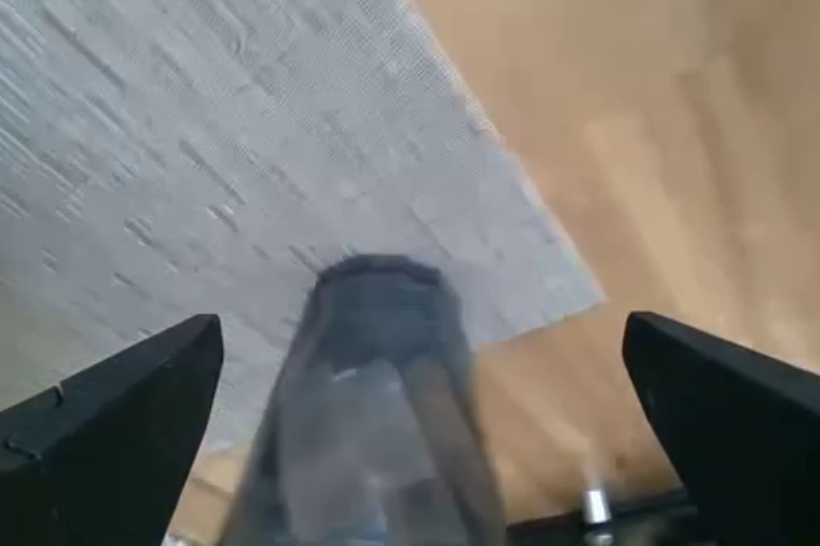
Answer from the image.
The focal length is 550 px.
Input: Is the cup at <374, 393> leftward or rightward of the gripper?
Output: Left, as far as I can tell.
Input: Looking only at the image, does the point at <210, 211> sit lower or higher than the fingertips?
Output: In the image, the point at <210, 211> appears higher than the fingertips.
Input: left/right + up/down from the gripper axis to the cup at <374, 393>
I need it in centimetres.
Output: Shift 1.1 centimetres left and 4.9 centimetres down.
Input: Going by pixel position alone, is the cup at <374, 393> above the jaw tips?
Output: No.
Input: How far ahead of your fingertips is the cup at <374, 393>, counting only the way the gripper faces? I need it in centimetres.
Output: 4.8 centimetres forward.
